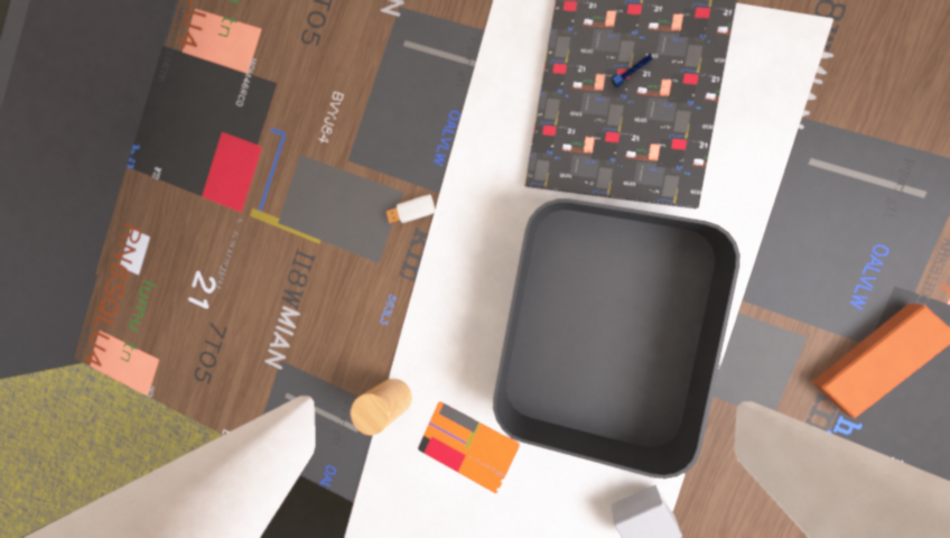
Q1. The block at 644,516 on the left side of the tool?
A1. No

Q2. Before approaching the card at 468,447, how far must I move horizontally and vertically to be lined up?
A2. Left 24 millimetres, down 161 millimetres

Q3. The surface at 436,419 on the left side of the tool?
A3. Yes

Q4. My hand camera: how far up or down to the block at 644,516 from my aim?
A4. Down 184 millimetres

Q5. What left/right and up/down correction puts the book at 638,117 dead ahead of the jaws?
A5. Right 120 millimetres, up 137 millimetres

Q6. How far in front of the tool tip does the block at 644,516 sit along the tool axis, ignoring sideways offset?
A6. 247 millimetres

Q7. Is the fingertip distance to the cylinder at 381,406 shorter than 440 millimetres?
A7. Yes

